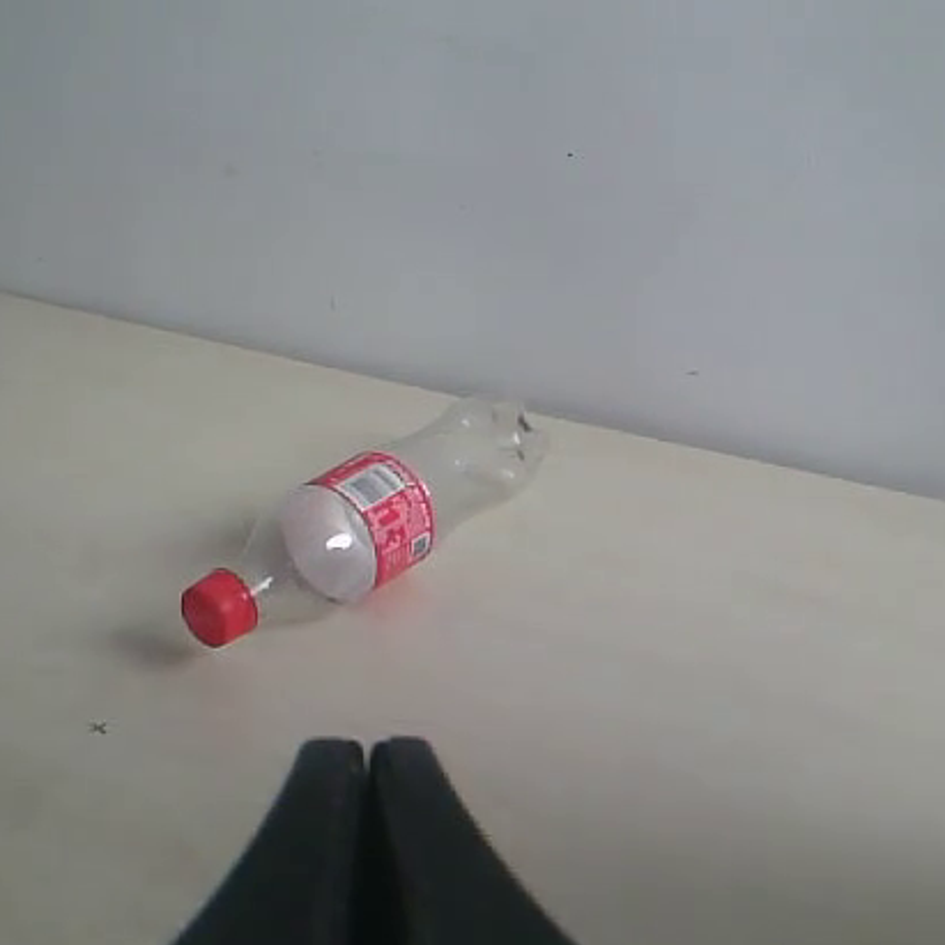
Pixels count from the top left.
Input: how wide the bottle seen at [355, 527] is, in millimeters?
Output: 60 millimeters.
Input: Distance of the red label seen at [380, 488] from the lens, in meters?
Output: 0.544 meters.
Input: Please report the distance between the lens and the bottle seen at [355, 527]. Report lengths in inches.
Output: 20.8 inches.
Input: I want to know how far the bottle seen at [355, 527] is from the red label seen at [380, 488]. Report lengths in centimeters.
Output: 2.7 centimeters.
